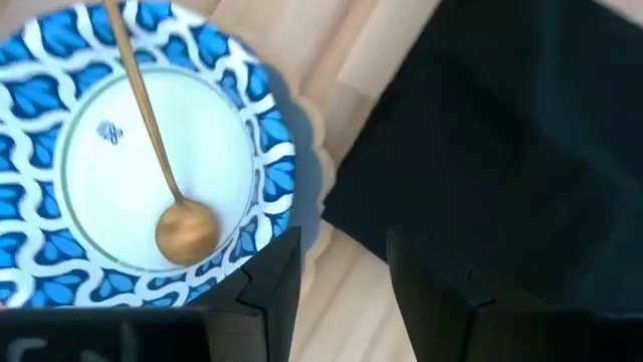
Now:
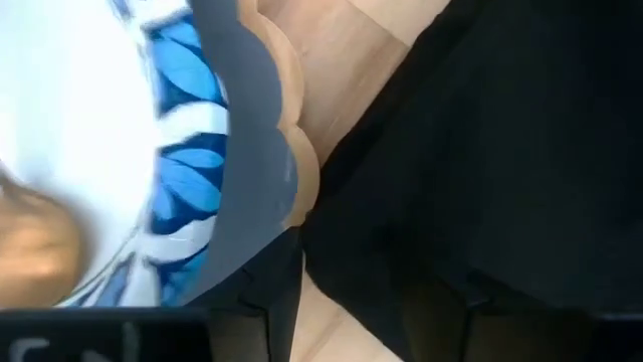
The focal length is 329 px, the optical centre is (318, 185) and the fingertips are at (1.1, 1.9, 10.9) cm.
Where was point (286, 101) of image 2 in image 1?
[317, 134]
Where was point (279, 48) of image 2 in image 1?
[311, 112]
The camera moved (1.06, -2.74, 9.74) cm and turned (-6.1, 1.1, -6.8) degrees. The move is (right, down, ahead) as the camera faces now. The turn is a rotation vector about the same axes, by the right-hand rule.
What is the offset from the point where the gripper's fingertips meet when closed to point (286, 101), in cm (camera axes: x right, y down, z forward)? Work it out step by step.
Same point in image 1: (317, 134)
Lens distortion: small
Without the rotation = (317, 134) rotated by (6.1, -1.1, 6.8) degrees = (319, 97)
Shift in x = 319 - 286 = 33 px
Pixels from centre = 319 - 318 = 1 px
Depth = (focal length * move right - pixels from centre * move ahead) / shift = (329 * 1.06 - 1 * 9.74) / 33 = (348.74 - 9.74) / 33 = 339 / 33 = 10.3 cm
Right of the camera = (x - centre x) * depth / focal length = (286 - 318) * 10.3 / 329 = -1.0 cm
Down from the camera = (y - centre y) * depth / focal length = (101 - 185) * 10.3 / 329 = -2.6 cm
From the fingertips = (right, down, depth) - fingertips = (-1.0, -2.6, 10.3) - (1.1, 1.9, 10.9) = (-2.1, -4.5, -0.6) cm
Between the fingers? no
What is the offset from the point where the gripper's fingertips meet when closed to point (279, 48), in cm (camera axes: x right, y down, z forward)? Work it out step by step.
Same point in image 1: (311, 112)
Lens distortion: small
Without the rotation = (311, 112) rotated by (6.1, -1.1, 6.8) degrees = (315, 74)
Shift in x = 315 - 279 = 36 px
Pixels from centre = 315 - 318 = -3 px
Depth = (focal length * move right - pixels from centre * move ahead) / shift = (329 * 1.06 - (-3) * 9.74) / 36 = (348.74 - (-29.22)) / 36 = 377.96 / 36 = 10.5 cm
Right of the camera = (x - centre x) * depth / focal length = (279 - 318) * 10.5 / 329 = -1.2 cm
Down from the camera = (y - centre y) * depth / focal length = (48 - 185) * 10.5 / 329 = -4.4 cm
From the fingertips = (right, down, depth) - fingertips = (-1.2, -4.4, 10.5) - (1.1, 1.9, 10.9) = (-2.3, -6.3, -0.4) cm
Between the fingers? no
